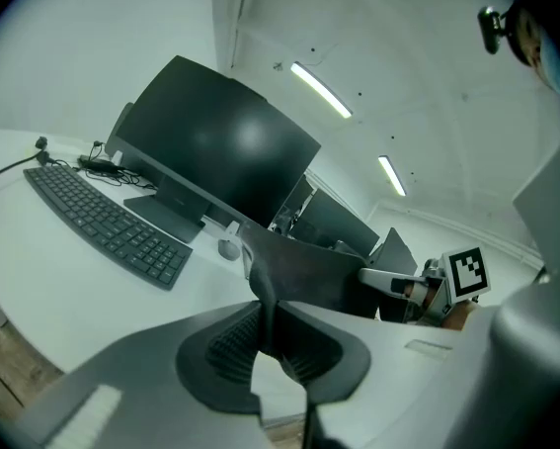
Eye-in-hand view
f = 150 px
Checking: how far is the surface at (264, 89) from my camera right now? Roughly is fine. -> Approximately 278 centimetres
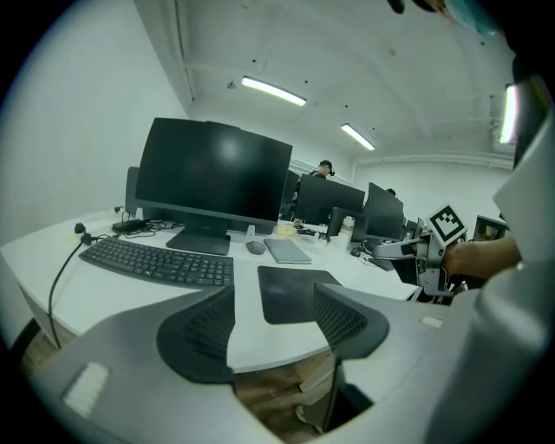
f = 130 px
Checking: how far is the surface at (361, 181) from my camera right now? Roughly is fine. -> Approximately 393 centimetres
